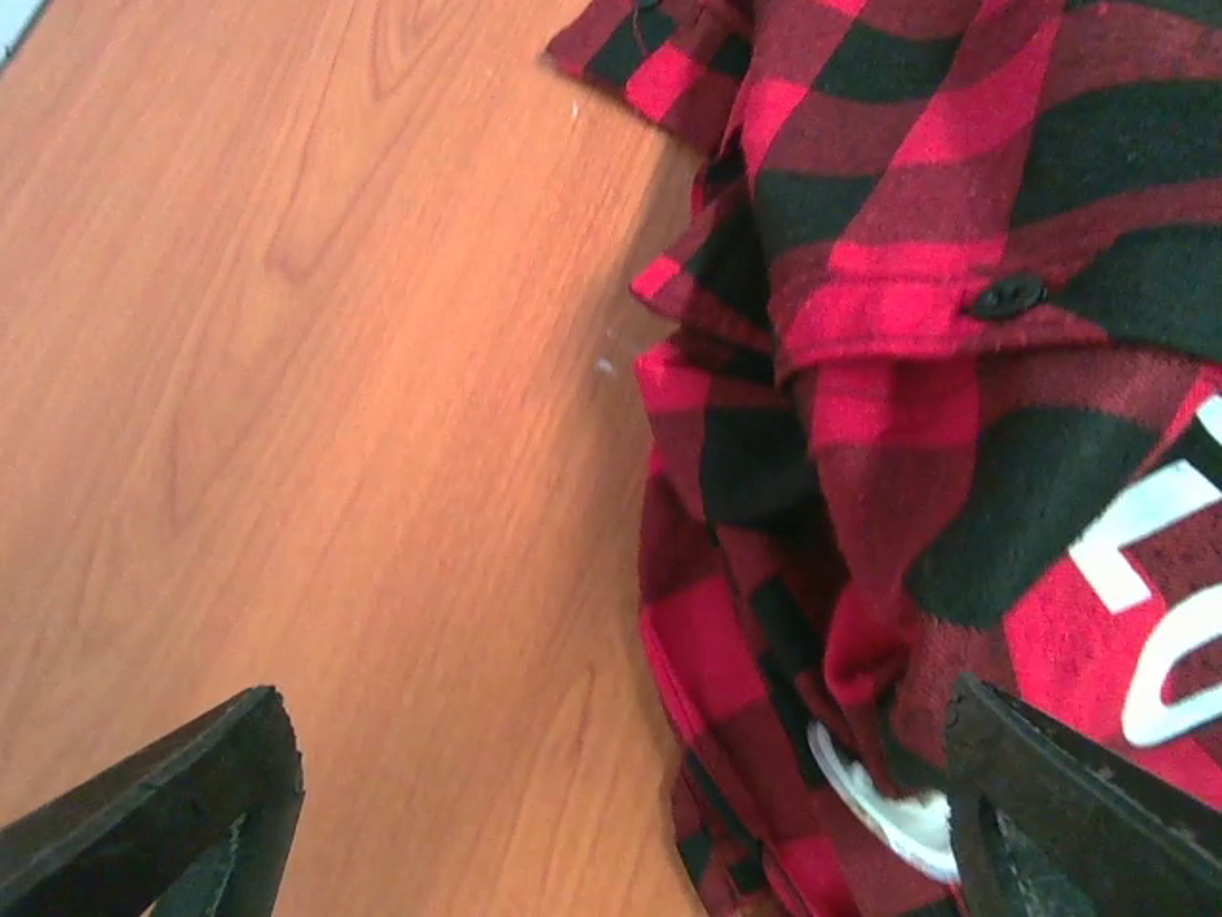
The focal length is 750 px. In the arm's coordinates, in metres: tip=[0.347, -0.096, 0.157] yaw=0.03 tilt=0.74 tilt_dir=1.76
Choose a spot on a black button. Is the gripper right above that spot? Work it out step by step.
Black button: at (1016, 295)
Going straight down, the gripper lands at: (681, 710)
Offset right in the image ~ 0.069 m
Offset up in the image ~ 0.074 m
Image right, in the arm's axes = (cos(yaw), sin(yaw)) = (cos(0.03), sin(0.03)) = (1.000, 0.030)
Image up, in the arm's axes = (-sin(yaw), cos(yaw)) = (-0.030, 1.000)
Move = offset right * image right + offset up * image up = 0.069 * (1.000, 0.030) + 0.074 * (-0.030, 1.000) = (0.067, 0.076) m
Target = tip + move = (0.347, -0.096) + (0.067, 0.076) = (0.414, -0.020) m
Length of the move = sqrt(0.067**2 + 0.076**2) = 0.101 m
Lined up (within 0.02 m)? 0.101 >= 0.02, so no
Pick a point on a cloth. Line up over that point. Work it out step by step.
Cloth: at (930, 396)
Going straight down, the gripper lands at: (681, 710)
Offset right in the image ~ 0.057 m
Offset up in the image ~ 0.061 m
Image right, in the arm's axes = (cos(yaw), sin(yaw)) = (cos(0.03), sin(0.03)) = (1.000, 0.030)
Image up, in the arm's axes = (-sin(yaw), cos(yaw)) = (-0.030, 1.000)
Move = offset right * image right + offset up * image up = 0.057 * (1.000, 0.030) + 0.061 * (-0.030, 1.000) = (0.055, 0.063) m
Target = tip + move = (0.347, -0.096) + (0.055, 0.063) = (0.402, -0.033) m
Length of the move = sqrt(0.055**2 + 0.063**2) = 0.084 m
Lined up to begin with (within 0.02 m)? 0.084 >= 0.02, so no
